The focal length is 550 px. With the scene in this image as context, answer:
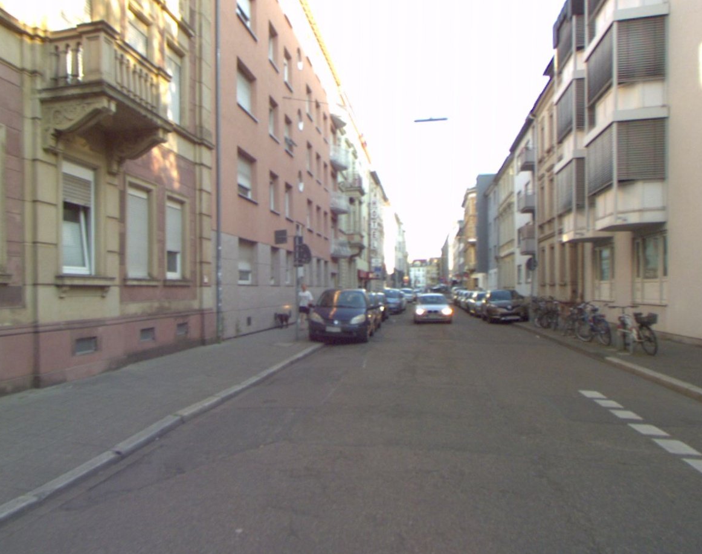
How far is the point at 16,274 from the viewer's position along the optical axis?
7.02 meters

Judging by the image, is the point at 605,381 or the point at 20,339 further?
the point at 605,381

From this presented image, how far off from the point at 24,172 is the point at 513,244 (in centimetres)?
4264

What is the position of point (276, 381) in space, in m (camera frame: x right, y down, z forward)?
(-1.51, 2.00, 10.37)

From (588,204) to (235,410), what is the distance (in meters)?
16.0

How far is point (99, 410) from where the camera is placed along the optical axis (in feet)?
22.6

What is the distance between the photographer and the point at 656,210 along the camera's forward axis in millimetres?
17092

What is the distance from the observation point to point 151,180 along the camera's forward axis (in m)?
11.0

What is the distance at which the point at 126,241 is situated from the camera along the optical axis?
10063mm

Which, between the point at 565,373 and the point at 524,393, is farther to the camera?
the point at 565,373

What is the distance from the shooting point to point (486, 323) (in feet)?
91.5

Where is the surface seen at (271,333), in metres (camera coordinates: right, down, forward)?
(-3.00, 2.01, 19.29)

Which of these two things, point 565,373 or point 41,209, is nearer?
point 41,209

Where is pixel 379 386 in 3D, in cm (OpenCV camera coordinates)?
(39, 189, 961)

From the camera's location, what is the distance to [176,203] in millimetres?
12215

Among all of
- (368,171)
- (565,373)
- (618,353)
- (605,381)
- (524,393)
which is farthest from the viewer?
(368,171)

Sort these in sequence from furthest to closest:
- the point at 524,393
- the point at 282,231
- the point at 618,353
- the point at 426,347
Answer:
the point at 282,231 → the point at 426,347 → the point at 618,353 → the point at 524,393

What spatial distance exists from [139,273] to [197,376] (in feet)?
8.64

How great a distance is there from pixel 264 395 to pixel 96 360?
2884 mm

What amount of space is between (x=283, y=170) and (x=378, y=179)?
4007 centimetres

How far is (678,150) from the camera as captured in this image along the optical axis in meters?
16.5

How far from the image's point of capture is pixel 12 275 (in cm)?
698

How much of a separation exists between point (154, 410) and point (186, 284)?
601 centimetres
